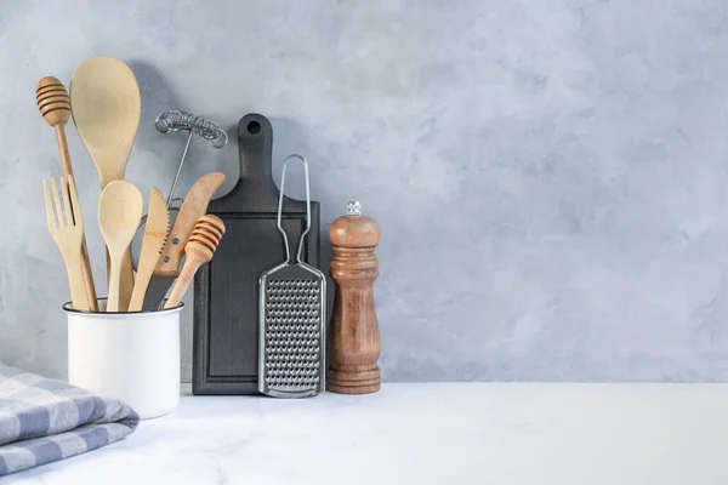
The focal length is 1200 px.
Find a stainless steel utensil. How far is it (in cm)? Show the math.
Location: (293, 319)
Opposite edges: (290, 397), (295, 154)
Apparent size = √((295 − 290)² + (397 − 154)²) = 243 px
Actual size ≈ 22.5 cm
Distance from the camera = focal length × actual size / apparent size = 1200 × 22.5 / 243 = 111.1 cm
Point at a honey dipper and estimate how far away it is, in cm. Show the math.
Location: (57, 120)
Opposite edges: (47, 76), (94, 309)
Apparent size = √((94 − 47)² + (309 − 76)²) = 238 px
Actual size ≈ 21.8 cm
Distance from the camera = focal length × actual size / apparent size = 1200 × 21.8 / 238 = 109.9 cm
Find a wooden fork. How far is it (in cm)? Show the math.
Location: (68, 234)
Opposite edges: (61, 177), (81, 309)
Apparent size = √((81 − 61)² + (309 − 177)²) = 134 px
Actual size ≈ 11.8 cm
Distance from the camera = focal length × actual size / apparent size = 1200 × 11.8 / 134 = 105.7 cm
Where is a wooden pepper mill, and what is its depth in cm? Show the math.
Location: (353, 304)
Opposite edges: (353, 203), (353, 392)
Apparent size = 392 − 203 = 189 px
Actual size ≈ 17.7 cm
Distance from the camera = focal length × actual size / apparent size = 1200 × 17.7 / 189 = 112.4 cm
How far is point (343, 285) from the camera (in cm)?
112.1
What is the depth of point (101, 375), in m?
1.025
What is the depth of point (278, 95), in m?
1.158
